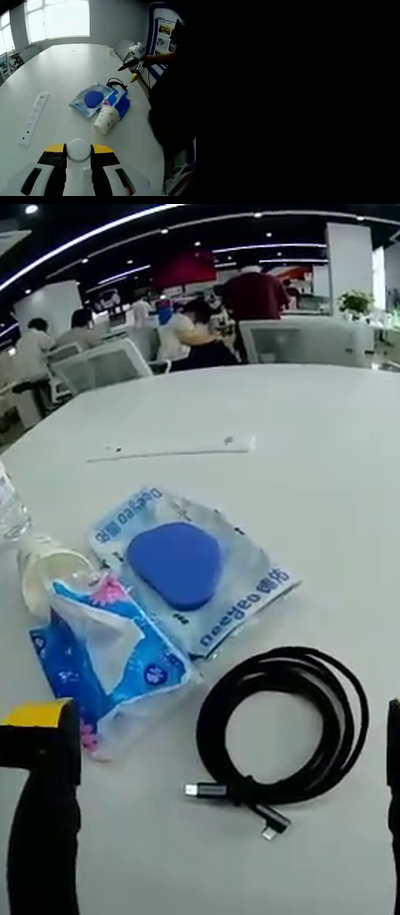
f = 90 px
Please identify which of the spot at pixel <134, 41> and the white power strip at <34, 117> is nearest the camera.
white power strip at <34, 117>

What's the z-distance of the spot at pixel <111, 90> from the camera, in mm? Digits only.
443

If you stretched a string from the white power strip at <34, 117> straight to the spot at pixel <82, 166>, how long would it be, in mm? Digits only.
296

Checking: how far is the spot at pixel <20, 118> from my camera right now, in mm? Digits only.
296

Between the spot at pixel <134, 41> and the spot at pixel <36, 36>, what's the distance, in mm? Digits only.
2829

